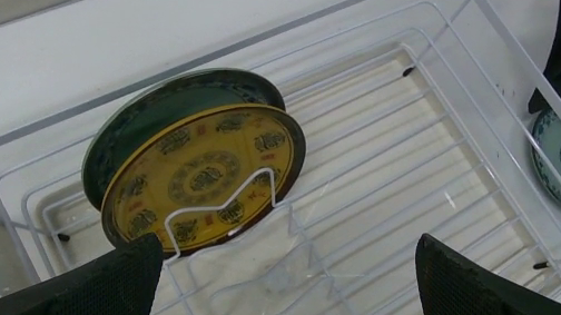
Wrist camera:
> The yellow plate located at x=193, y=165: left or right of the hand?
left
> distance gripper fingertips→the teal plate located at x=189, y=94 in centimetres?
14.9 centimetres
> What's the forward offset of the yellow plate located at x=193, y=165 from the fingertips along the tool axis in centimetres?
12.0 centimetres
